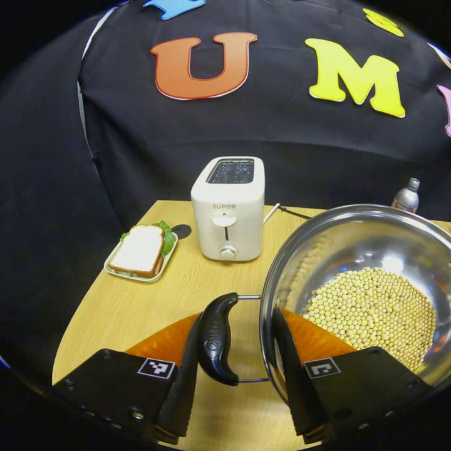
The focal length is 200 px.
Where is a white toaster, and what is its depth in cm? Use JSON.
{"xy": [228, 186], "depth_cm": 32.1}
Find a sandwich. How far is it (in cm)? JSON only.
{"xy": [148, 242], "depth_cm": 37.1}
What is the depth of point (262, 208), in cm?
32.2
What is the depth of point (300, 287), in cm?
19.3
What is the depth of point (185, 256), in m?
0.396
